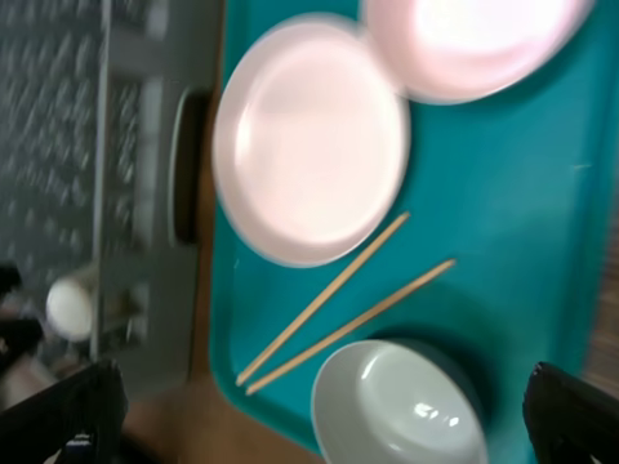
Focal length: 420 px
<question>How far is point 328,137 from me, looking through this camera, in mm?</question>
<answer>approx. 326 millimetres</answer>
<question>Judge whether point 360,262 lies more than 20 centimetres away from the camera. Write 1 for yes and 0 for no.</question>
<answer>1</answer>
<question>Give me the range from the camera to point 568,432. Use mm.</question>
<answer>approx. 78 millimetres</answer>
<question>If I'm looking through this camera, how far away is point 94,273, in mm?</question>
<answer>approx. 366 millimetres</answer>
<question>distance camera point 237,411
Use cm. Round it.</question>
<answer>approx. 42 centimetres</answer>
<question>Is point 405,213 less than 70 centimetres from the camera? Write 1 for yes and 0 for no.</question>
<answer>1</answer>
